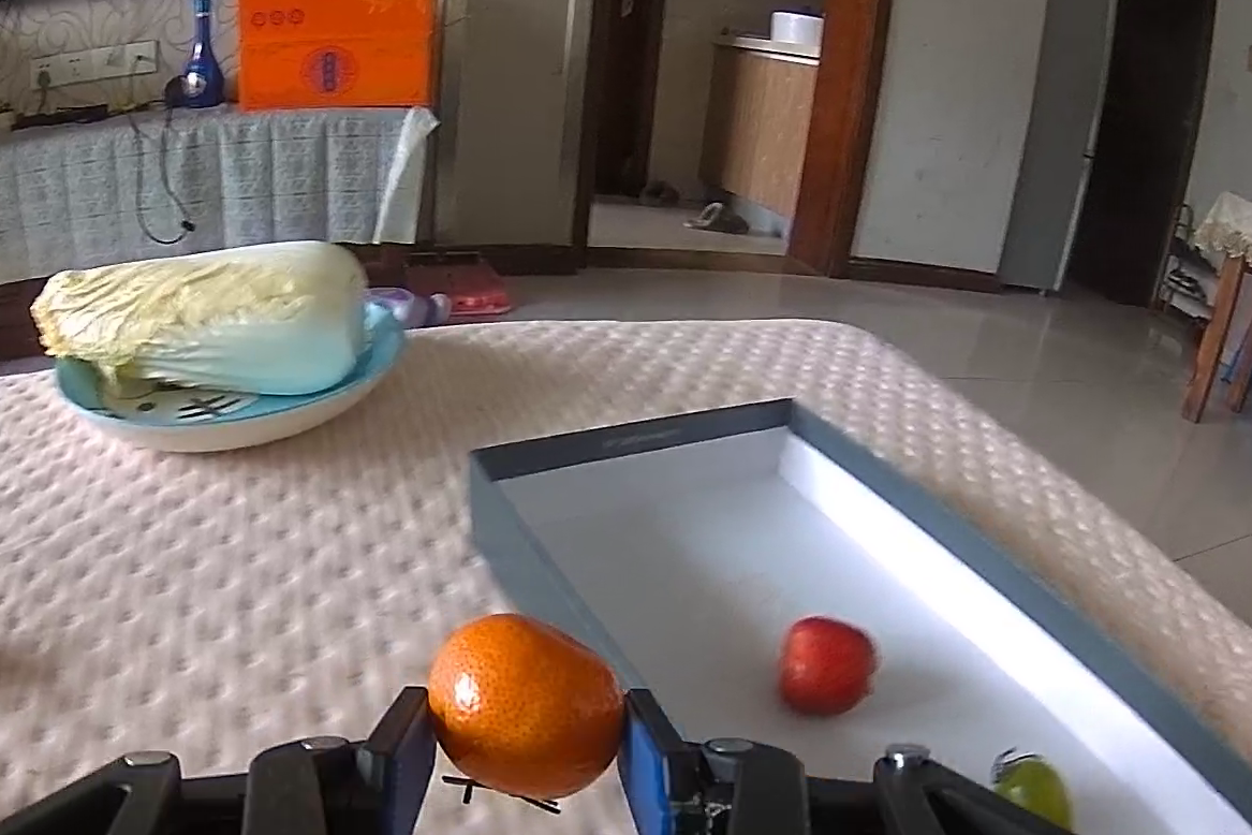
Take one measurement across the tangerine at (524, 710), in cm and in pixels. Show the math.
Actual size ≈ 3.2 cm
Endpoints: (515, 798), (535, 618)
Size in the image = √((535 − 515)² + (798 − 618)²) = 181 px
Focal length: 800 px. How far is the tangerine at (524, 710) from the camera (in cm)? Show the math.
Distance = focal length × actual size / size in the image = 800 × 3.2 / 181 = 14.1 cm
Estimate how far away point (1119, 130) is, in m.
2.743
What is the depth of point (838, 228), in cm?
246.6
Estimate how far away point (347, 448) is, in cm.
39.9
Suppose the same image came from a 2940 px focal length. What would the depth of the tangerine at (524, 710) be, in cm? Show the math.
Distance = focal length × actual size / size in the image = 2940 × 3.2 / 181 = 52.0 cm
